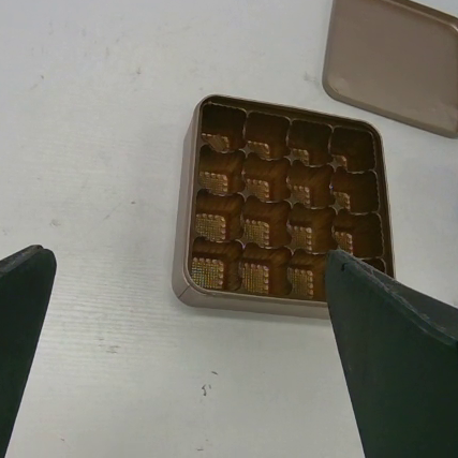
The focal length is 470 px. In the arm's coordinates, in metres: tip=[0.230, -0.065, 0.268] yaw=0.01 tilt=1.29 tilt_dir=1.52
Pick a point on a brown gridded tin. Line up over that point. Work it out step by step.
Brown gridded tin: pixel (285, 189)
Where the gripper would land: (129, 346)
Error right in the picture ≈ 0.138 m
Error up in the picture ≈ 0.148 m
Picture right, in the arm's axes = (cos(yaw), sin(yaw)) = (cos(0.01), sin(0.01)) = (1.000, 0.010)
Picture up, in the arm's axes = (-sin(yaw), cos(yaw)) = (-0.010, 1.000)
Move = error right · picture right + error up · picture up = 0.138 · (1.000, 0.010) + 0.148 · (-0.010, 1.000) = (0.137, 0.149) m
Target = tip + move = (0.230, -0.065) + (0.137, 0.149) = (0.367, 0.084) m
Length of the move = √(0.137² + 0.149²) = 0.202 m
Lined up already (within 0.02 m)? 0.202 ≥ 0.02, so no
